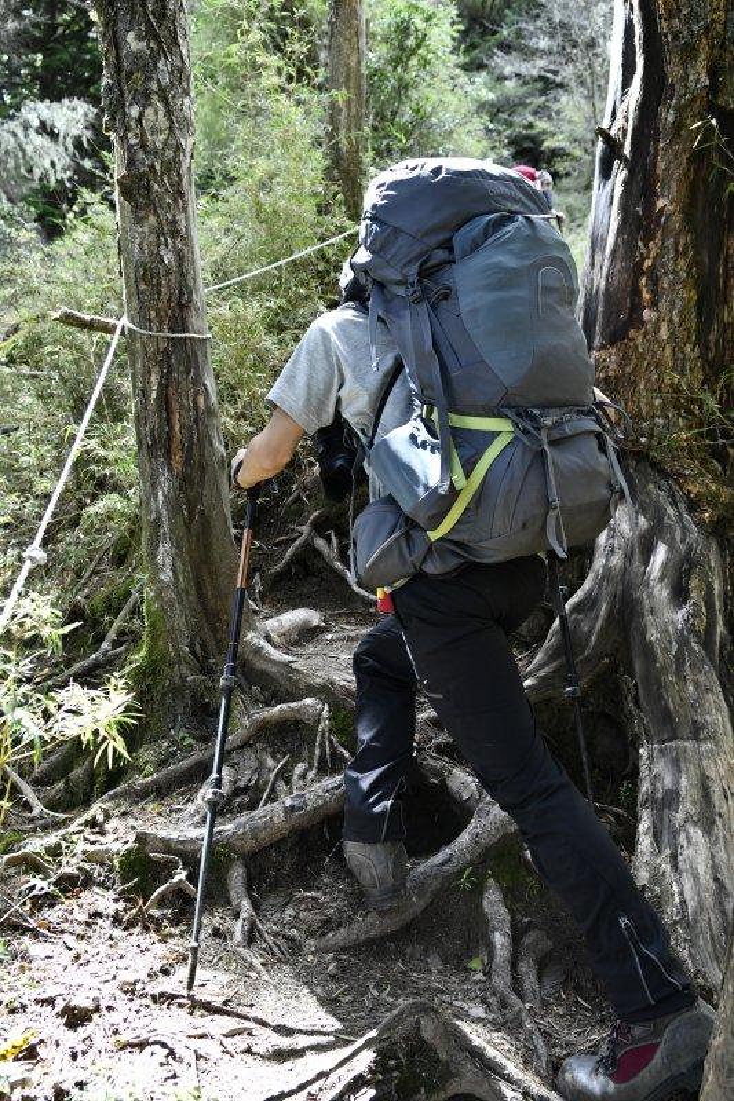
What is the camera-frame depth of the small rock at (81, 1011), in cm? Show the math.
Edge pixels: (58, 1012), (98, 1012)
Actual size parallel to the image plane ~ 13.3 cm
Apparent size = 98 - 58 = 40 px
Focal length ~ 960 px
Distance from the camera = focal length * actual size / apparent size = 960 * 13.3 / 40 = 319.2 cm
